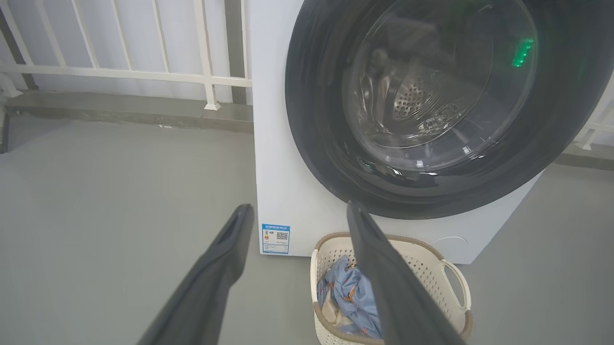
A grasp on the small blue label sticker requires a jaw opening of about 2.4 in.
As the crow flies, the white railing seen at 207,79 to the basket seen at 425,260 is 43.6 in.
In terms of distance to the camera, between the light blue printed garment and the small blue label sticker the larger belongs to the small blue label sticker.
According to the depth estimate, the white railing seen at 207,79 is 43.1 in from the camera.
